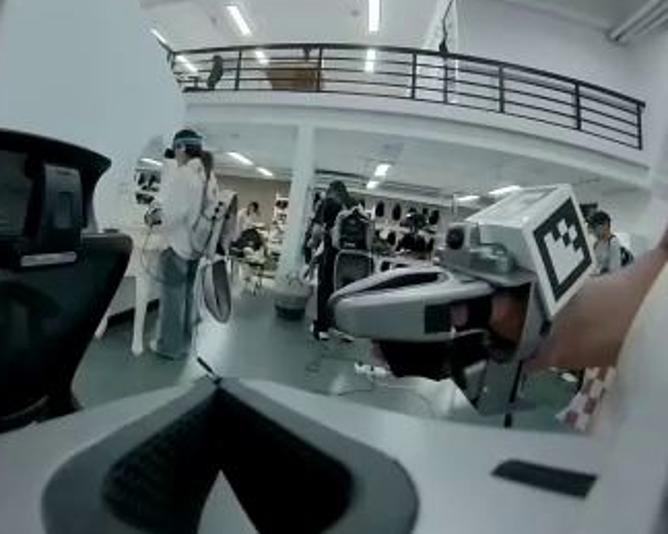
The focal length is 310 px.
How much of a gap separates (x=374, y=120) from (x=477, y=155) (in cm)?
173.3

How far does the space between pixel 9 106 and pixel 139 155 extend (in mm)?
1232

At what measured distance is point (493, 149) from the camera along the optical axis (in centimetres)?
435.6

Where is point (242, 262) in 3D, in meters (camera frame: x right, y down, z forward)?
(-1.193, -0.038, 4.035)

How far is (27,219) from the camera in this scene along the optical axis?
0.277 meters

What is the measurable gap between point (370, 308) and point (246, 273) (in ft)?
14.041

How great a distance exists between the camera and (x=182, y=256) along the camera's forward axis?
5.877 feet

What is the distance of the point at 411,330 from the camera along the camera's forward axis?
22.7cm

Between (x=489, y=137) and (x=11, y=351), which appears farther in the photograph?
(x=489, y=137)

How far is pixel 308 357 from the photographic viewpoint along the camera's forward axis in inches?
105.49

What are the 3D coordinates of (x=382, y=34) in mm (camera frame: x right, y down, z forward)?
(1511, -5234, 6364)

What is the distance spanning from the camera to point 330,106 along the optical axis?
4189 millimetres

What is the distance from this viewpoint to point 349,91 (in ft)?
14.240

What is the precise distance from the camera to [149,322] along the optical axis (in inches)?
89.86

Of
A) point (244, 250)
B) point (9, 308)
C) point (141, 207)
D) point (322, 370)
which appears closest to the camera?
point (9, 308)

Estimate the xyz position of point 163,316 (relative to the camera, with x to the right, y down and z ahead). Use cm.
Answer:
(-113.4, 37.9, 192.5)

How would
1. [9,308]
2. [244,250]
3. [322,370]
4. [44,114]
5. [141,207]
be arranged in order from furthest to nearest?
[244,250]
[322,370]
[141,207]
[44,114]
[9,308]

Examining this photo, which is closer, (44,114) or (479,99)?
(44,114)

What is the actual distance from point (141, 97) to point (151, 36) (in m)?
0.552

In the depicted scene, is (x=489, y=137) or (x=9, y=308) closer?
(x=9, y=308)

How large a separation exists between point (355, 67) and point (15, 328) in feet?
17.376

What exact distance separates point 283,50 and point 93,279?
541.4 cm

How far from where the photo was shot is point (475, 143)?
4.326 metres
